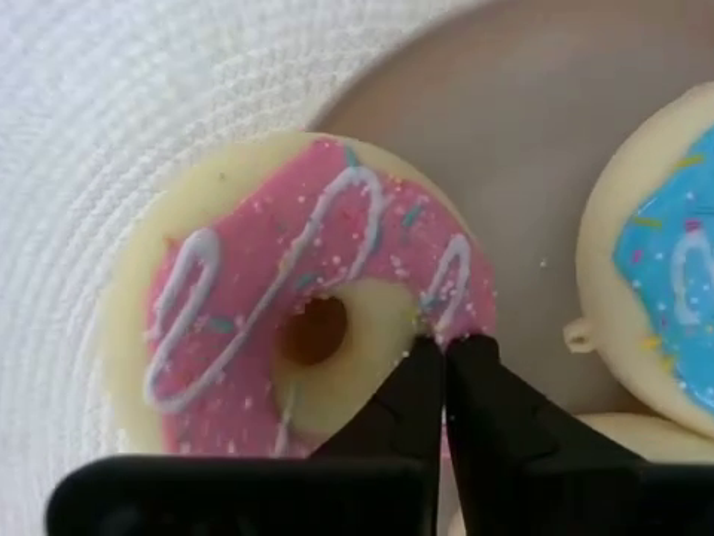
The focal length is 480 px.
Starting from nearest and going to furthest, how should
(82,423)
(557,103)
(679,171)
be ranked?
(679,171) → (557,103) → (82,423)

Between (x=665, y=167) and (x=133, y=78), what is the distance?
0.139 meters

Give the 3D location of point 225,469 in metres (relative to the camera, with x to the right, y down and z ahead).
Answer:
(-0.010, 0.015, 0.035)

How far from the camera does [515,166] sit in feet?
0.421

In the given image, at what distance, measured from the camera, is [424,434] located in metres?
0.065

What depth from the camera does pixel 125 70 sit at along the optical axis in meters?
0.140

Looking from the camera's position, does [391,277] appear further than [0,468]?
No

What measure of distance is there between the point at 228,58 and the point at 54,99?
0.053m

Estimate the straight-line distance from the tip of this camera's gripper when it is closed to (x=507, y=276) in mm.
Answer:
37

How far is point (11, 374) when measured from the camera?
0.149 m

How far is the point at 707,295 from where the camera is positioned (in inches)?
3.64

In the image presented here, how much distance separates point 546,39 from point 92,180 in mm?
133

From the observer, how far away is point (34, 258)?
146mm

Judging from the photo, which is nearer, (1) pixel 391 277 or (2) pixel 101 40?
(1) pixel 391 277

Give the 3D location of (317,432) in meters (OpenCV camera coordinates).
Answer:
(-0.008, 0.036, 0.105)

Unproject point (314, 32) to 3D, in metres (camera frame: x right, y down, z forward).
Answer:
(-0.012, -0.065, 0.134)

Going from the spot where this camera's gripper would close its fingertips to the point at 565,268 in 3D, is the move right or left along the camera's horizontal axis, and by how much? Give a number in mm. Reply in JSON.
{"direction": "right", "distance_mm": 41}

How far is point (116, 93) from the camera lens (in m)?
0.141

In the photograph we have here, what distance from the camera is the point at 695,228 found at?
92 mm

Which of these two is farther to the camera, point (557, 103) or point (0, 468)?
point (0, 468)

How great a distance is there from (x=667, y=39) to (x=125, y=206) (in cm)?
15.5

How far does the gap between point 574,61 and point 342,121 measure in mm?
64

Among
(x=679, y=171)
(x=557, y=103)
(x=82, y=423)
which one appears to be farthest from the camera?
(x=82, y=423)

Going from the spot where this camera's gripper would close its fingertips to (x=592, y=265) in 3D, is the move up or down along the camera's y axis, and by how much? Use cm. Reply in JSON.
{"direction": "up", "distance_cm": 2.1}

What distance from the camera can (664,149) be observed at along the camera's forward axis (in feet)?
0.314

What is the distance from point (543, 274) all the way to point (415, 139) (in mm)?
50

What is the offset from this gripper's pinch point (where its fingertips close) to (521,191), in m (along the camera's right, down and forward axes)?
(0.029, -0.041, 0.020)
